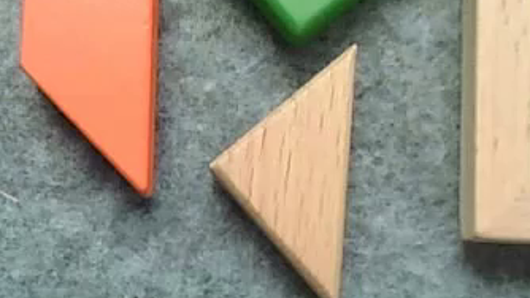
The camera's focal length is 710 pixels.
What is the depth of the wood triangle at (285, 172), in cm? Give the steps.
Actual span ≈ 2.4 cm
Opposite edges: (211, 168), (347, 177)
Span in the image = √((347 − 211)² + (177 − 168)²) = 136 px
Distance from the camera = focal length × actual span / span in the image = 710 × 2.4 / 136 = 12.5 cm
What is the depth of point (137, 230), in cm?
14.0
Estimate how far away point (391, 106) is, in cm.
13.8
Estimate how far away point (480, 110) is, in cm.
12.8
